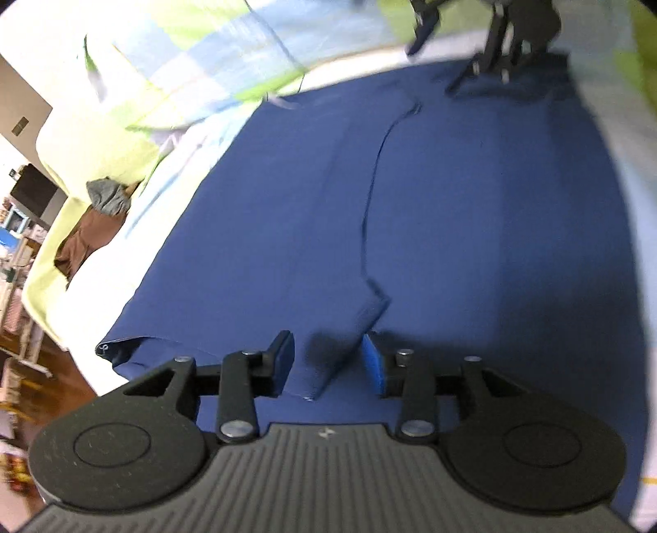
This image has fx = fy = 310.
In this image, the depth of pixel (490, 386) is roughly 8.5 cm.
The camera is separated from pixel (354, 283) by 18.8 cm.
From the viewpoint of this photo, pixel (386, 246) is 19.6 cm away.
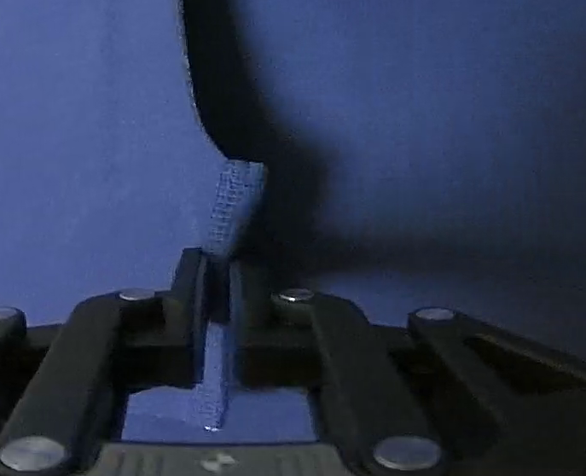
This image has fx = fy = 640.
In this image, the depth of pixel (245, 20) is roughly 21.6 cm.
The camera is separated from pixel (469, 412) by 7.8 cm.
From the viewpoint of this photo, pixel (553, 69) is 16.5 cm away.
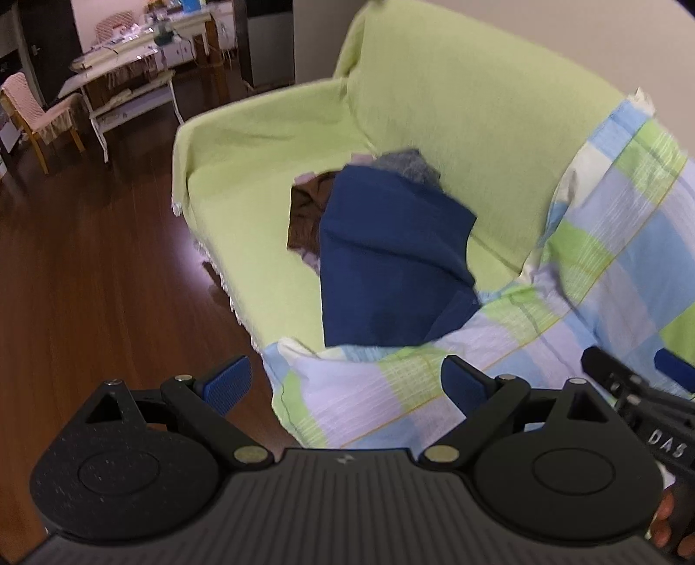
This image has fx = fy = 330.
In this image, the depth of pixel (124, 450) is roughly 5.2 cm.
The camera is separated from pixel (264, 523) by 4.2 cm.
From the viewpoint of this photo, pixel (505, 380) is 9.6 cm away.
